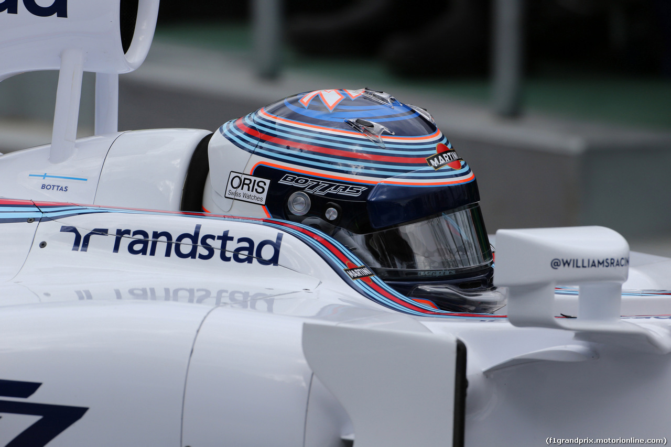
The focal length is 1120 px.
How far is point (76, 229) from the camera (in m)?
1.23
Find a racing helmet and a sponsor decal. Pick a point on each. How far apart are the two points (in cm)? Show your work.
Racing helmet: at (361, 189), depth ≈ 127.4 cm
Sponsor decal: at (183, 244), depth ≈ 120.2 cm
Gap across the image ≈ 20.4 cm
Depth gap = 127.4 - 120.2 = 7.2 cm
Straight-line distance = √(gap across the image² + depth gap²) = √(20.4² + 7.2²) = 21.6 cm
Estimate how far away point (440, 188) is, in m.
1.29
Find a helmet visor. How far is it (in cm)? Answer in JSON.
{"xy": [426, 246], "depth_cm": 128.3}
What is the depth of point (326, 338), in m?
0.98
